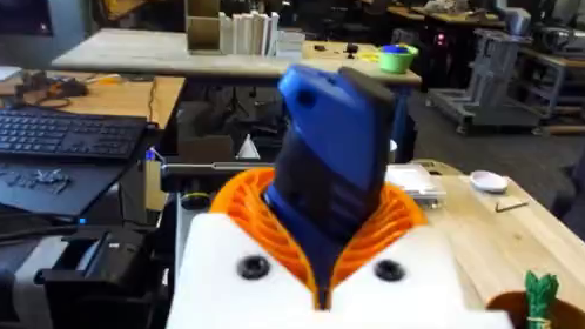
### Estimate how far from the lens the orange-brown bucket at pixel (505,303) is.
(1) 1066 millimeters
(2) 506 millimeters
2

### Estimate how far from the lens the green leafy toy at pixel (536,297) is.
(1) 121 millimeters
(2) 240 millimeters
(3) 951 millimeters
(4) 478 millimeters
4

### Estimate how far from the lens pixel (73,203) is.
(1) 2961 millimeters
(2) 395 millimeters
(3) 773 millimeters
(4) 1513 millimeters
3

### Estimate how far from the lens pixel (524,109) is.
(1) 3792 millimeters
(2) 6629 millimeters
1

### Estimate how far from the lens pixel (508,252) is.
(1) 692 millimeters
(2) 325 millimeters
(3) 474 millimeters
1

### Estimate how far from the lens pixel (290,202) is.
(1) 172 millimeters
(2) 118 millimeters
1

